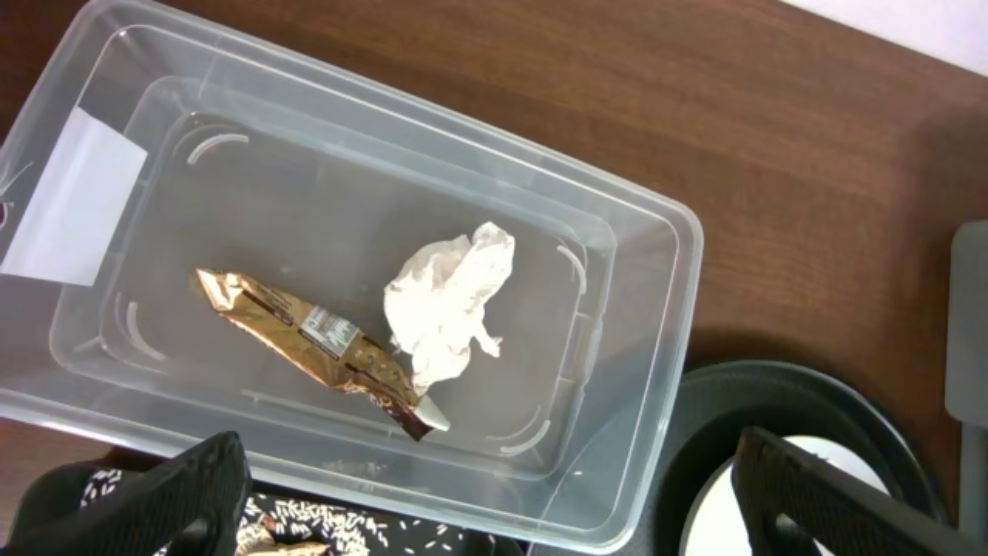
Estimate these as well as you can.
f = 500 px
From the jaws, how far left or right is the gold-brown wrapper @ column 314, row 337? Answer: 10.7cm to the left, approximately.
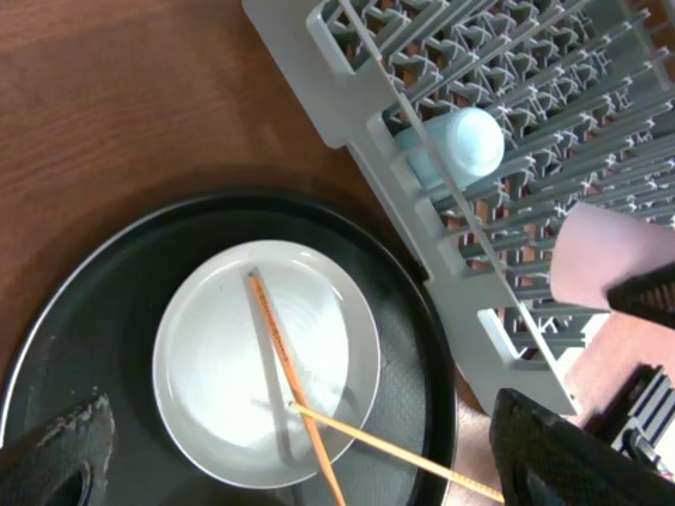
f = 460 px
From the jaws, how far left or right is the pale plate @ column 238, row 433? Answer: 5.2cm to the left, approximately.
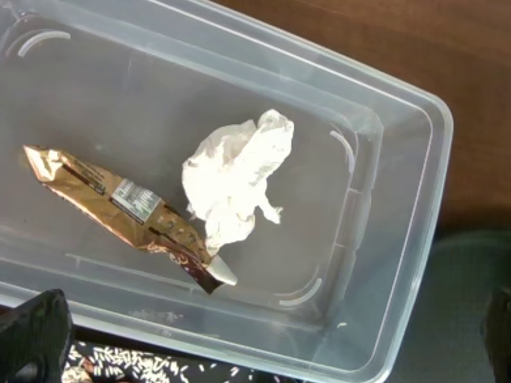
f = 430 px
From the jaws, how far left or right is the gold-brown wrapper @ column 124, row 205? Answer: 10.9cm to the left, approximately.
